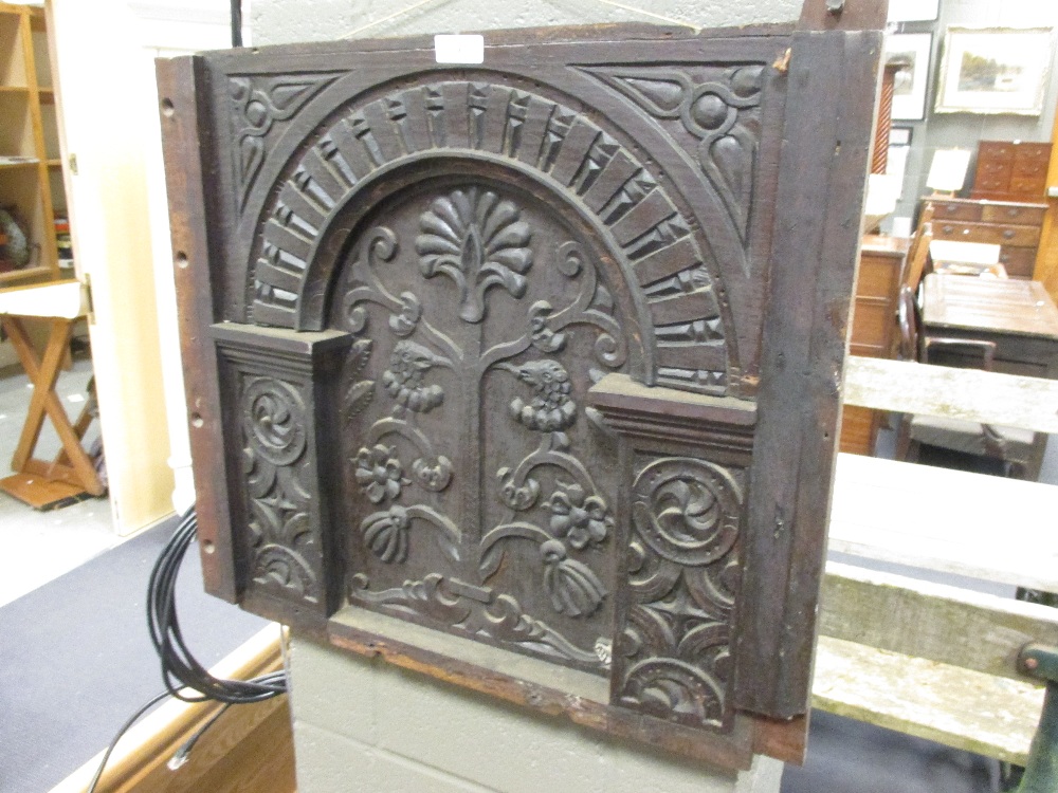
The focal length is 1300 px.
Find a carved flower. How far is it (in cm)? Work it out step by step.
Location: (475, 246)
Endpoints: (443, 196), (514, 296)
Apparent span = sqrt((514 - 443)^2 + (296 - 196)^2) = 123 px
Actual span ≈ 9.6 cm
Depth = focal length * actual span / apparent span = 1300 * 9.6 / 123 = 101.5 cm
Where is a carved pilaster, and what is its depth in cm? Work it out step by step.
Location: (678, 549)
Endpoints: (678, 393), (681, 723)
Apparent span = sqrt((681 - 678)^2 + (723 - 393)^2) = 330 px
Actual span ≈ 24.6 cm
Depth = focal length * actual span / apparent span = 1300 * 24.6 / 330 = 96.9 cm
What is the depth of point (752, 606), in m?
0.953
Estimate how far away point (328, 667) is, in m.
1.232
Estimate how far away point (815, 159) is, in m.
0.865
